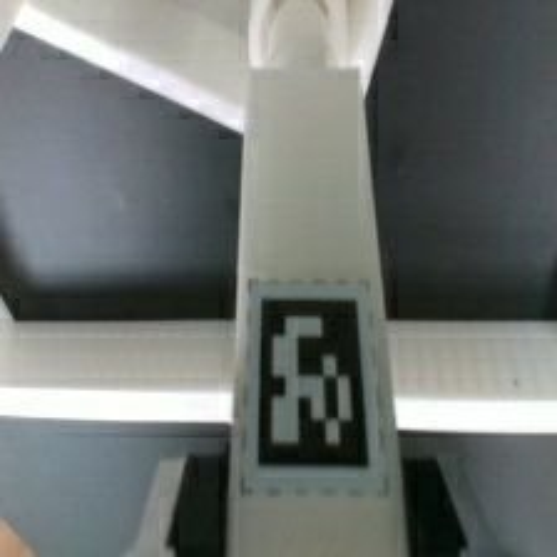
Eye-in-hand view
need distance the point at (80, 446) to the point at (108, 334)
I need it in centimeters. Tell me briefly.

The straight-line distance between the point at (80, 446) and the point at (108, 334) is 13cm.

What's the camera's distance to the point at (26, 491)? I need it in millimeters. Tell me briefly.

The point at (26, 491) lies at roughly 409mm from the camera.

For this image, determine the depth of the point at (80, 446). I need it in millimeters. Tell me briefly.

From the lens, the point at (80, 446) is about 352mm away.

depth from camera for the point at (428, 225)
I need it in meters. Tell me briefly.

The camera is separated from the point at (428, 225) by 0.20m.

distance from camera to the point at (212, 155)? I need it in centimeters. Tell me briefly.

Measured from the camera, the point at (212, 155) is 19cm away.

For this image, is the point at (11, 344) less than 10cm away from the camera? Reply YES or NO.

NO

